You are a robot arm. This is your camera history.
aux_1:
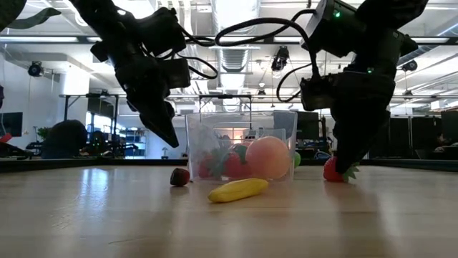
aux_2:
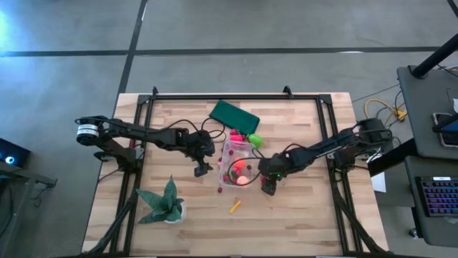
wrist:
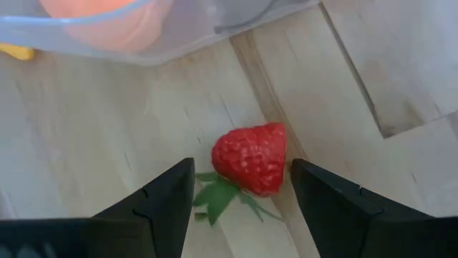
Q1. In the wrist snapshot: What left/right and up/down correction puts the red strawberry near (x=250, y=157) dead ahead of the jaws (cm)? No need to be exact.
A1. left: 0, up: 1

